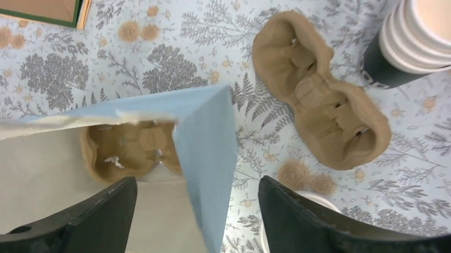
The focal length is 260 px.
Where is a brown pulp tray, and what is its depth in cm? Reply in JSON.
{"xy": [341, 123], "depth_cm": 35.5}
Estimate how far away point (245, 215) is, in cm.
39.0
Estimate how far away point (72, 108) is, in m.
0.472
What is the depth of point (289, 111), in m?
0.388
